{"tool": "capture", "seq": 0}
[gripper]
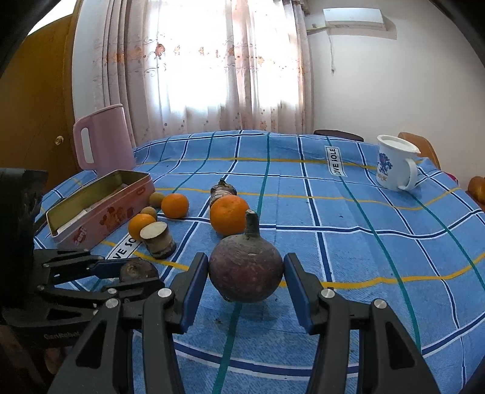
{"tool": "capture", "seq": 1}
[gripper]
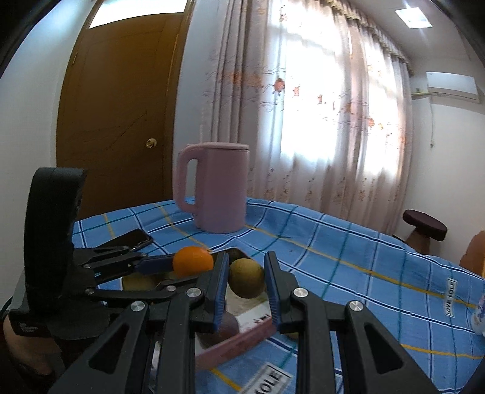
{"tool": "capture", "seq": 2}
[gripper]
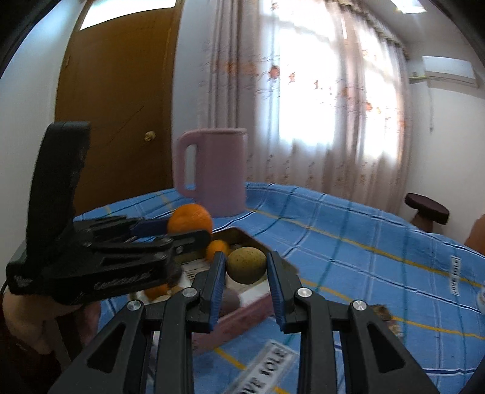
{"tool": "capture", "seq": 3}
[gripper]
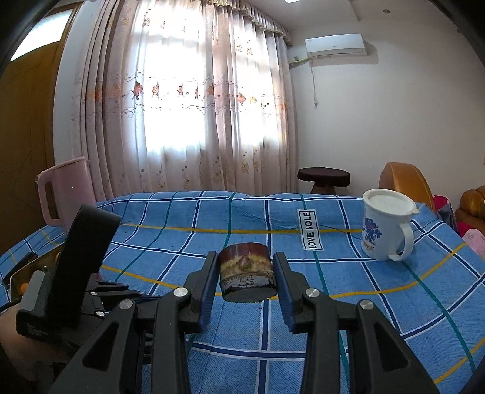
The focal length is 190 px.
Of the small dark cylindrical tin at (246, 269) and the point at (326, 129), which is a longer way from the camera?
point at (326, 129)
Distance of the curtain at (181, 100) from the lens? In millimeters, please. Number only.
1133
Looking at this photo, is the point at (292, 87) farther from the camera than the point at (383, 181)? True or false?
True.
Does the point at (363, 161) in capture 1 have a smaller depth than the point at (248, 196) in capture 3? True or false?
False.
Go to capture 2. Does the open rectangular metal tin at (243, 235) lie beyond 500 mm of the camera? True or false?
False.
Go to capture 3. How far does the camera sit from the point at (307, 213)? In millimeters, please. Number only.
345
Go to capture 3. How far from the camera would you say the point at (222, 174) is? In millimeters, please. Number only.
1479
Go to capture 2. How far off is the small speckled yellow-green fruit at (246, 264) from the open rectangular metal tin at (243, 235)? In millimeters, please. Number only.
197
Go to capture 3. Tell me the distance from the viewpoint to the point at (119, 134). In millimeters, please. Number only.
864
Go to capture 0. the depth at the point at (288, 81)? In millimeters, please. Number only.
1729
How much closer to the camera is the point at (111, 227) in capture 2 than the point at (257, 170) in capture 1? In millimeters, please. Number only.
963
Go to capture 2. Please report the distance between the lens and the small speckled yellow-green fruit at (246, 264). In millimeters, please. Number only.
113
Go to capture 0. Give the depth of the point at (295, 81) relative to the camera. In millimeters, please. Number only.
1773
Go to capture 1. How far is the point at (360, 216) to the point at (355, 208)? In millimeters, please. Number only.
135
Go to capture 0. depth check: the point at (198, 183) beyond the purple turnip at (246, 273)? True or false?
True.
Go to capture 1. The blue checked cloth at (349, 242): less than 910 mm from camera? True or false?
True.
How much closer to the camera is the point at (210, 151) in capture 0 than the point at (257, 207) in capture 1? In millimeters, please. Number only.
74
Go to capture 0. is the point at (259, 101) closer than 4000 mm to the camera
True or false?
True.
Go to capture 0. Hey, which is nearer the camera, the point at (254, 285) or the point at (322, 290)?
point at (322, 290)
